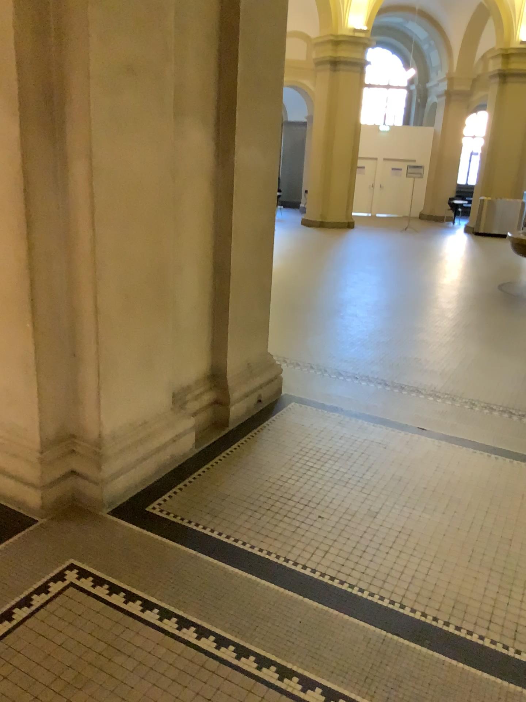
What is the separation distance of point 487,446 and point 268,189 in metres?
2.05

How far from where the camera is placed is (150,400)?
2986 mm

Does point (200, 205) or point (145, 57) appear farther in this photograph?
point (200, 205)

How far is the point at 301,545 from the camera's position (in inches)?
97.5

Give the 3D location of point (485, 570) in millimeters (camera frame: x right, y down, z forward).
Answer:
(912, 928, 2375)

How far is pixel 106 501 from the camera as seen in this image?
268 cm

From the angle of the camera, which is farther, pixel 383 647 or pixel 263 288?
pixel 263 288

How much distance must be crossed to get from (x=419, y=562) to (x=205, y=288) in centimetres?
183

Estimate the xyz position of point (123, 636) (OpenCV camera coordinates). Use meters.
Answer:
(-0.47, 0.99, 1.96)

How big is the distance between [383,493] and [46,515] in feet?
5.26

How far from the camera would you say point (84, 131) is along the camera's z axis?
2291 millimetres

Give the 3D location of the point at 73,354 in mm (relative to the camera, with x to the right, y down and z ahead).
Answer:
(-851, 47, 2629)

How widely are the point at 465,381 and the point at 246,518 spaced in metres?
2.54

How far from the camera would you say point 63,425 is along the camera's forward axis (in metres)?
2.68

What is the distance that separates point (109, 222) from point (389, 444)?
205 centimetres

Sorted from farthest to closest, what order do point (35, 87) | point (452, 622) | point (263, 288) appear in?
1. point (263, 288)
2. point (35, 87)
3. point (452, 622)

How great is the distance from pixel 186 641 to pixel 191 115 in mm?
2400

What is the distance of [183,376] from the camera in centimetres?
326

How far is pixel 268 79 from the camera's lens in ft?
11.1

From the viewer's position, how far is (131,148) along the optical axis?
251 cm

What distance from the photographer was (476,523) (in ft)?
8.81

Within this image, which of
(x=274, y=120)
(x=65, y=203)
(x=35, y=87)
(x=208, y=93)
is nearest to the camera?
(x=35, y=87)
